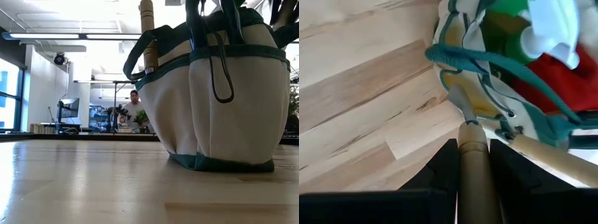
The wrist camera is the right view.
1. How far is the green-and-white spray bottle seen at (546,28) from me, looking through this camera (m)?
0.15 metres
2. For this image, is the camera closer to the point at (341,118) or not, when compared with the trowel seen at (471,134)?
no
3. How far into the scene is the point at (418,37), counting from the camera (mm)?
258 millimetres
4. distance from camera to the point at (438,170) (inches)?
3 inches
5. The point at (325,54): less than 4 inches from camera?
no
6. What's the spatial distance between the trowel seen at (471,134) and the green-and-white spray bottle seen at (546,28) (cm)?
11 centimetres
